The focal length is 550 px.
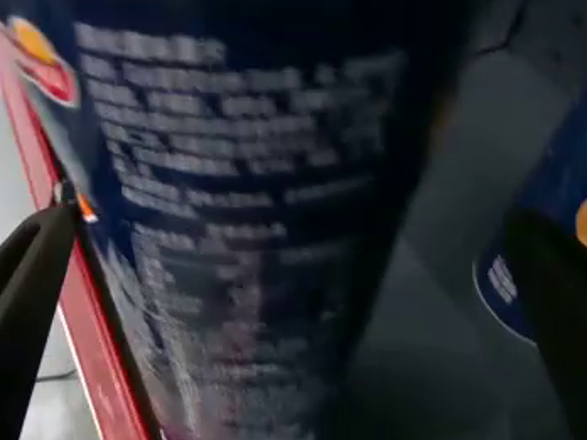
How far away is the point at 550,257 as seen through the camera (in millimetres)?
107

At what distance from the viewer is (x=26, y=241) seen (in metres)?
0.101

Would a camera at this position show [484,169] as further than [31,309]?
Yes

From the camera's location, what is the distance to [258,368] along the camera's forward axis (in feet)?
0.395

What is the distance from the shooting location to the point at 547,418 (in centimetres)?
22.4

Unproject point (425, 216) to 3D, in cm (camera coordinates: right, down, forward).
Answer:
(6.7, -0.1, 29.1)

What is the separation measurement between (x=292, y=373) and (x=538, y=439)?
5.55 inches

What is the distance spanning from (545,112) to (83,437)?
1073 millimetres

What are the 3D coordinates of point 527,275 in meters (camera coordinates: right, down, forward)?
(0.046, 0.011, 0.114)

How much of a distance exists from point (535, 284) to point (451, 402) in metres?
0.131

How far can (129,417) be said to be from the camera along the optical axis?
0.731 feet

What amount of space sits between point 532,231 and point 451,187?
0.197 meters

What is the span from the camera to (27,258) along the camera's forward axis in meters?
0.097

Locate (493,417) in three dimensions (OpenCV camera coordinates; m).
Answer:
(0.078, 0.079, 0.223)

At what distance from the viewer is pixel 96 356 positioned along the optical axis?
0.244 meters

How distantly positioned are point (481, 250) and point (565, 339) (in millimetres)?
182

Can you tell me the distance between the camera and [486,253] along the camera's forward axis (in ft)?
0.832

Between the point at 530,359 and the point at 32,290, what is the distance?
8.26 inches

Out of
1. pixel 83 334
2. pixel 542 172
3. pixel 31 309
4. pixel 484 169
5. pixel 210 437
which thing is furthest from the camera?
pixel 484 169

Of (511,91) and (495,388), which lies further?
(511,91)

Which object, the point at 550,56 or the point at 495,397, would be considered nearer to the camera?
the point at 495,397

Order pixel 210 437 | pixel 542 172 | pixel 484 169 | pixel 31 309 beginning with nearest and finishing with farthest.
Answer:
pixel 31 309 → pixel 210 437 → pixel 542 172 → pixel 484 169

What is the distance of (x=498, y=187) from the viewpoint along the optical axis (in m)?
0.307
